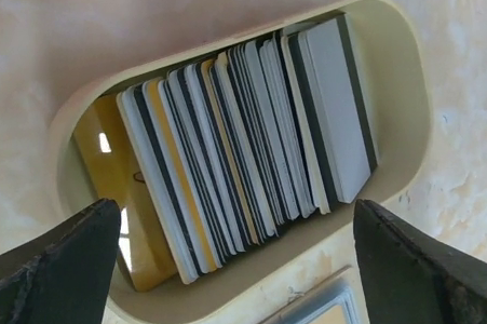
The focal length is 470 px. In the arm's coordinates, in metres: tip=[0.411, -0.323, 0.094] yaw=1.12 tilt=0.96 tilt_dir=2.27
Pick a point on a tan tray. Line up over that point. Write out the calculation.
Tan tray: at (175, 304)
Where the gripper would land: (176, 195)
Offset right in the picture ≈ -0.001 m
Offset up in the picture ≈ -0.045 m
Picture right, in the arm's axes = (cos(yaw), sin(yaw)) = (cos(1.12), sin(1.12)) = (0.436, 0.900)
Picture up, in the arm's axes = (-sin(yaw), cos(yaw)) = (-0.900, 0.436)
Move = offset right × picture right + offset up × picture up = -0.001 × (0.436, 0.900) + (-0.045) × (-0.900, 0.436) = (0.040, -0.021) m
New position = tip + move = (0.411, -0.323) + (0.040, -0.021) = (0.451, -0.344) m
Length of the move = √(0.040² + (-0.021)²) = 0.045 m
Lined up before the move (within 0.02 m)? 0.045 ≥ 0.02, so no
